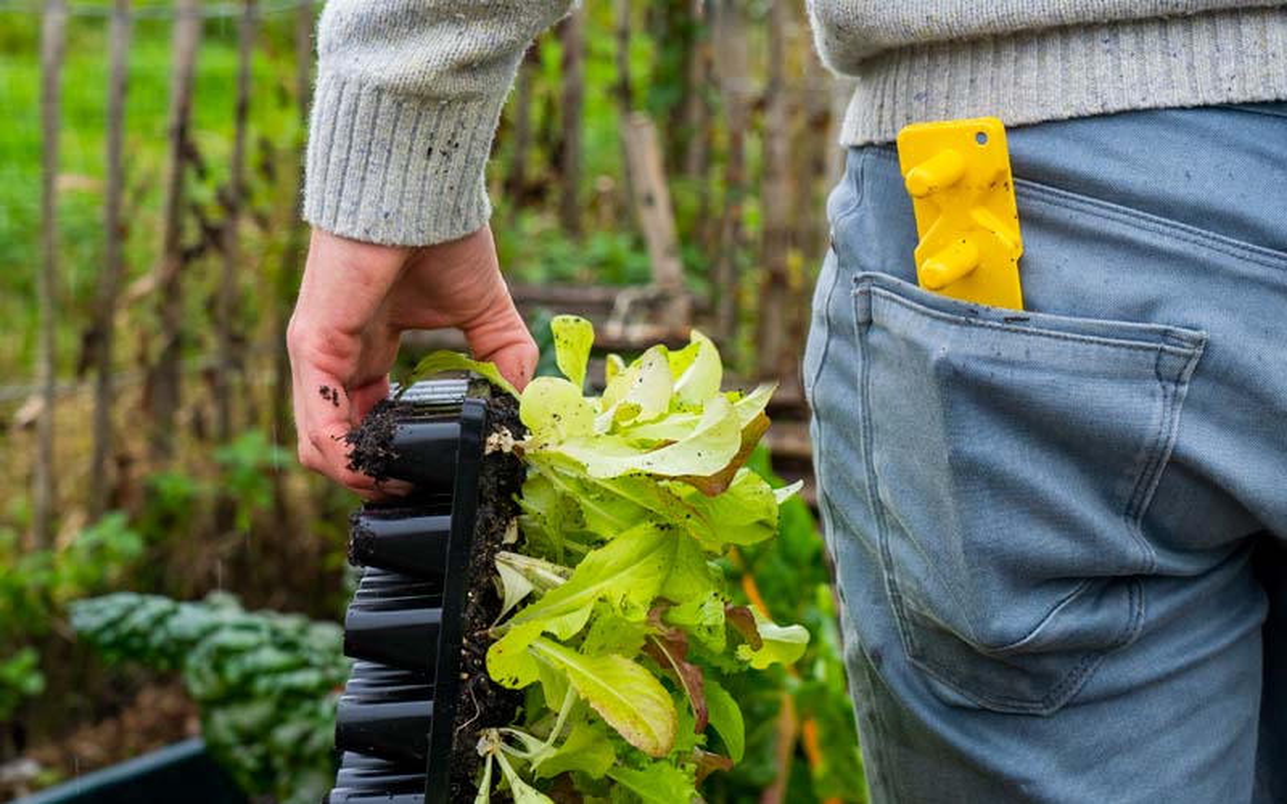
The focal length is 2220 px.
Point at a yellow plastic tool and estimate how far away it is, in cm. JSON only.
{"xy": [964, 209], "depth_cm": 92.7}
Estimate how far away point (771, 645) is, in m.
1.047
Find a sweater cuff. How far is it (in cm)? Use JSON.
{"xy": [396, 163], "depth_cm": 99.2}
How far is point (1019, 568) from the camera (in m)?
0.932
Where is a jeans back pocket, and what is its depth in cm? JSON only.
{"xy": [1012, 483], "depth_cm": 92.6}
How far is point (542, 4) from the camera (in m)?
1.000
